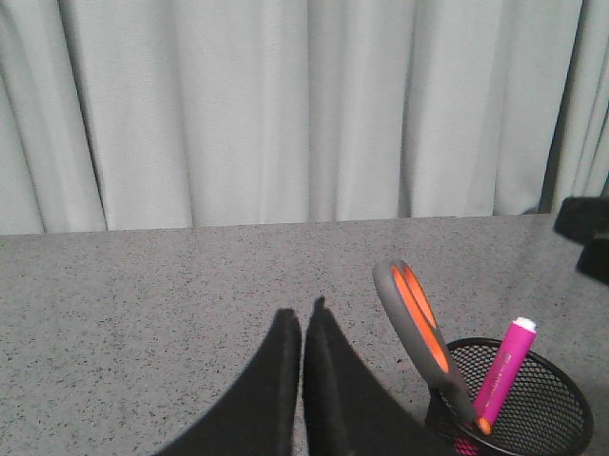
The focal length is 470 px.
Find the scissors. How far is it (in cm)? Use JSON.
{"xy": [406, 306], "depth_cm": 24.4}
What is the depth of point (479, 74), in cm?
60.5
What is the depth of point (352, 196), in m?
0.652
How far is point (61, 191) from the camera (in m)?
0.567
